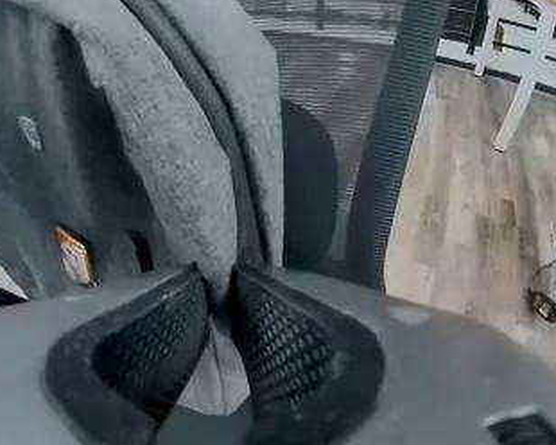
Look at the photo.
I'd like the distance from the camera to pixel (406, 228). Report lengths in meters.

I'd estimate 1.057 m.

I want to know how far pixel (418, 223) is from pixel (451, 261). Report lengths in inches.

Close to 7.3 in.

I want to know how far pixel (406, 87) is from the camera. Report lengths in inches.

Roughly 8.8 in from the viewpoint.

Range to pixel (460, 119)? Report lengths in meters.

The camera is 1.399 m from pixel (460, 119).

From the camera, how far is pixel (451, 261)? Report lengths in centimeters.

I'd say 96.5 cm.

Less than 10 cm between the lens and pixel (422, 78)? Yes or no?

no

